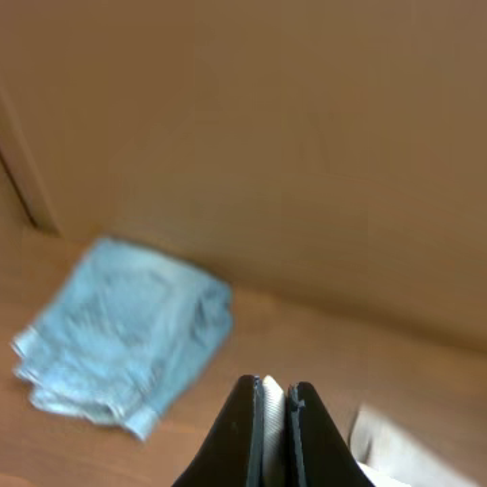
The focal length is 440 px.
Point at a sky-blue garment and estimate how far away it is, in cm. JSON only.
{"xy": [121, 342], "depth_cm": 63.3}
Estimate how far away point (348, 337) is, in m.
0.75
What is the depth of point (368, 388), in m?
0.69
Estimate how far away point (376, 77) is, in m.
0.44
